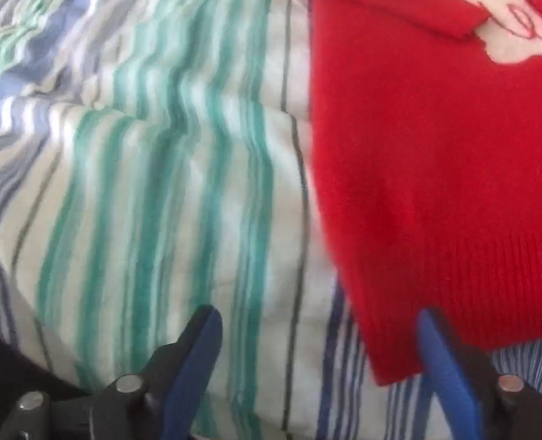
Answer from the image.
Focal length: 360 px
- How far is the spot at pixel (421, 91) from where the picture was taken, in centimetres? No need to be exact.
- 16 cm
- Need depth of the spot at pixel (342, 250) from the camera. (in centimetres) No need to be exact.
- 13 cm
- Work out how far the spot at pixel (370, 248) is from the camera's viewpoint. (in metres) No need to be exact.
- 0.13 m
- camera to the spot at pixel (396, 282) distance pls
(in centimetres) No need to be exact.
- 12 cm
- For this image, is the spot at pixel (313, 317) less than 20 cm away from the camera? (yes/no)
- yes
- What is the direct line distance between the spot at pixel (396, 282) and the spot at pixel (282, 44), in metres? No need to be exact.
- 0.15 m
